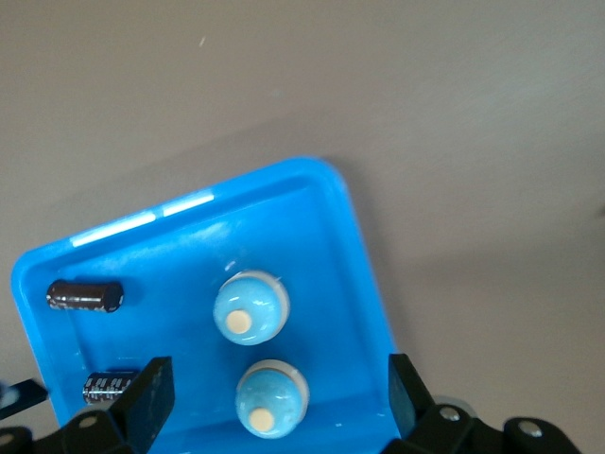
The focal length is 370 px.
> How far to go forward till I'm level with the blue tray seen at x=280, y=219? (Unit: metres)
Around 0.165 m to go.
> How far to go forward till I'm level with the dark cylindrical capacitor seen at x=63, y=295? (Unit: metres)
Around 0.174 m to go.
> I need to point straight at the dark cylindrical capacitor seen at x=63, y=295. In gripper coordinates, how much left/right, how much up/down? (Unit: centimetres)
It's 21.1 cm to the left and 2.3 cm down.
